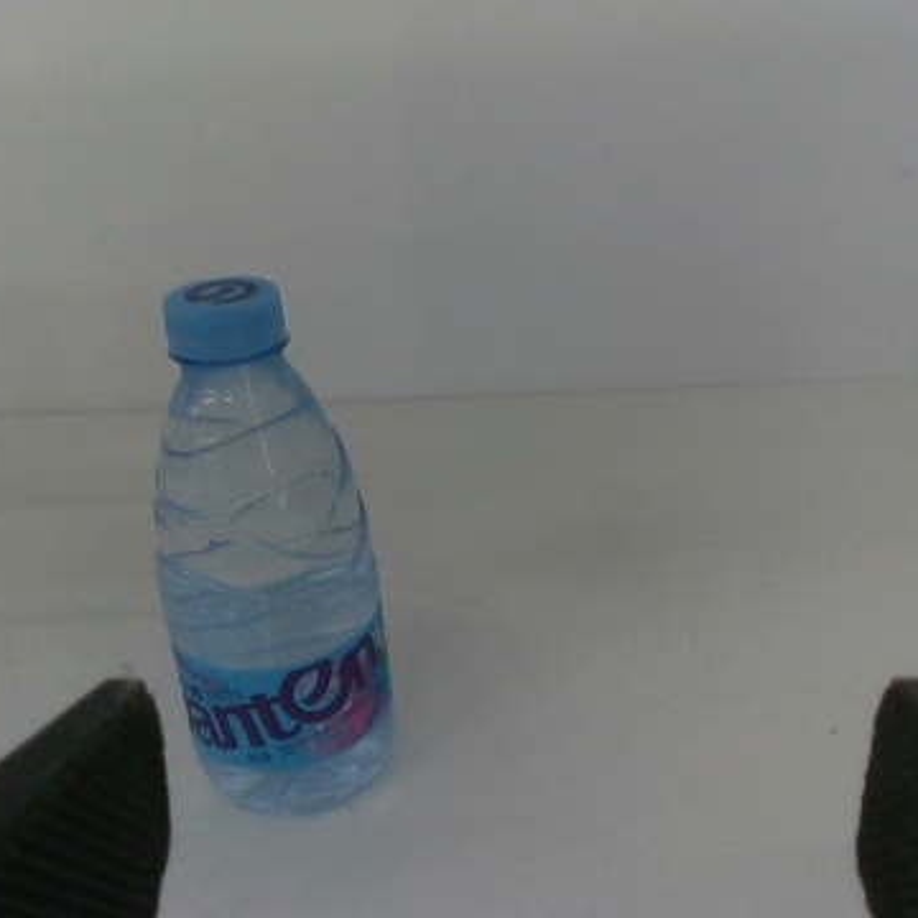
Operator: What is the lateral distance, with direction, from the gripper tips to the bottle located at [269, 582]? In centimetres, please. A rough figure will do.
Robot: 6 centimetres left
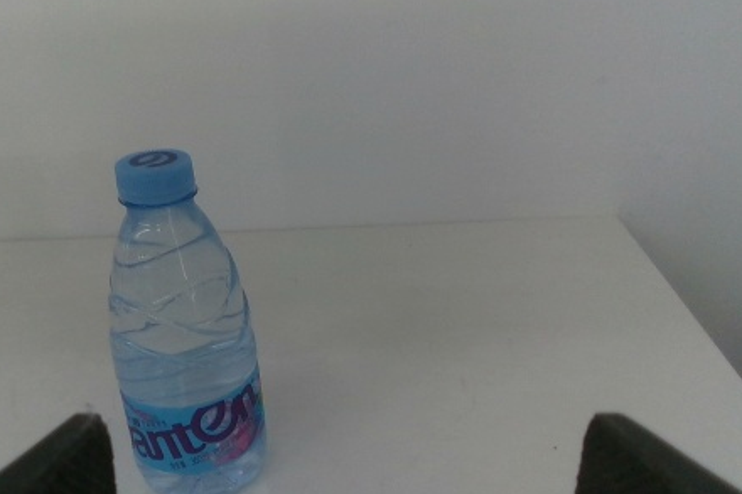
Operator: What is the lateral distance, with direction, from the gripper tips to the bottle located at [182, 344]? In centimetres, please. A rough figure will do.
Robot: 6 centimetres left
